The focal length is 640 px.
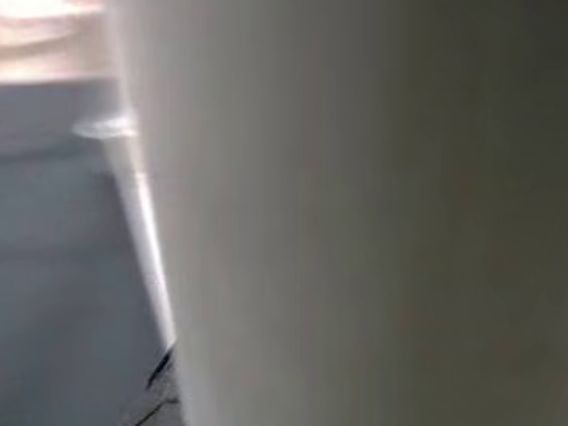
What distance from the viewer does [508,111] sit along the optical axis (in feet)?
0.130

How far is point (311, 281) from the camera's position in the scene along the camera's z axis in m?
0.048

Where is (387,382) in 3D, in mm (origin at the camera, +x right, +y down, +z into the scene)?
(8, 13, 50)

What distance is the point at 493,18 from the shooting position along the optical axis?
0.038 meters

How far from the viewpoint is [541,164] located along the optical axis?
1.61 inches

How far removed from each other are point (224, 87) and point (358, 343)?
2.2 cm

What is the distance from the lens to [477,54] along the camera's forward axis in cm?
3.9

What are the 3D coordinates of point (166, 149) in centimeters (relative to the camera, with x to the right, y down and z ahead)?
(-0.9, -0.5, 4.9)

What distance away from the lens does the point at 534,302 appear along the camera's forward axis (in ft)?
0.147

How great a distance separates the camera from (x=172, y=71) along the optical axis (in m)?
0.046

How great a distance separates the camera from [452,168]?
0.042 m

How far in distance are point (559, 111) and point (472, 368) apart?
0.020m

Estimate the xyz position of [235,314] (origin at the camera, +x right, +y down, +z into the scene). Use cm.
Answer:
(-0.4, 0.8, 5.2)

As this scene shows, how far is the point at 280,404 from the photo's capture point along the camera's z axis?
0.054m

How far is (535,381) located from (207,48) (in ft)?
0.113

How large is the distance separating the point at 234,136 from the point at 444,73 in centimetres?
1.5
